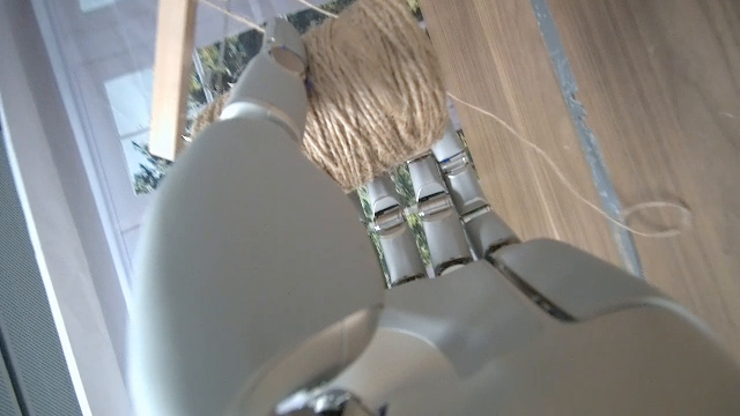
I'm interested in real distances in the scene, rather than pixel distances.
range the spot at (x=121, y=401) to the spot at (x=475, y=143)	84.5cm
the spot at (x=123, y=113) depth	53.7cm
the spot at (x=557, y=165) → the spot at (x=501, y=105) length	12.4cm
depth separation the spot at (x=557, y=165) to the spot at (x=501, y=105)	6.8cm
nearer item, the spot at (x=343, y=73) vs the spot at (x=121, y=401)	the spot at (x=343, y=73)
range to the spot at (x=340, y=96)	9.7cm
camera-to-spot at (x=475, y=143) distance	51.0cm
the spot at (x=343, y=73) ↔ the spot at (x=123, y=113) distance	67.8cm
